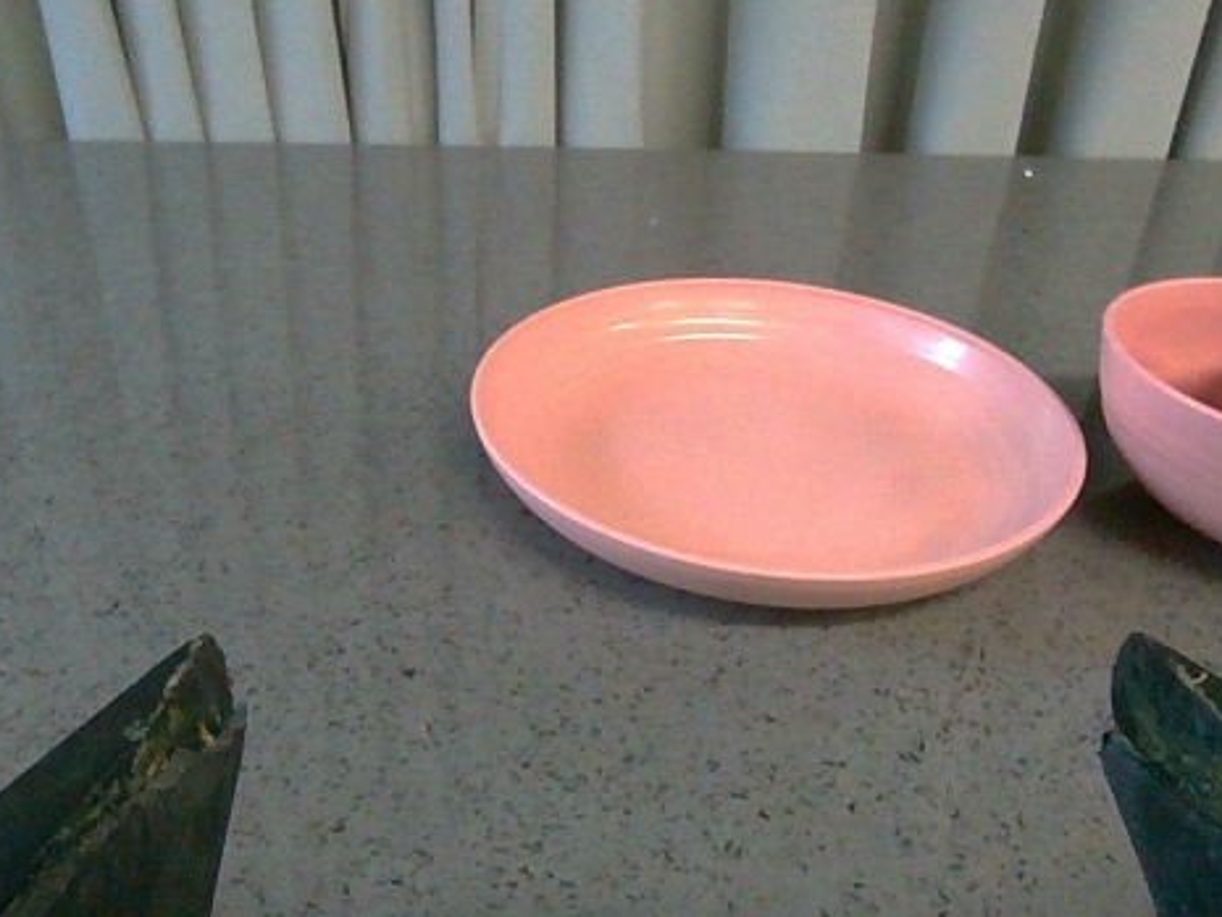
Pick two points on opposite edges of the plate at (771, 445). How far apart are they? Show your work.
True size: about 17.7 cm
Edges: (469, 397), (1079, 490)
Size in pixels = sqrt((1079 - 469)^2 + (490 - 397)^2) = 617 px
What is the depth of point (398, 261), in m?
0.520
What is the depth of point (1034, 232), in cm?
58.0
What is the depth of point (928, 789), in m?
0.231
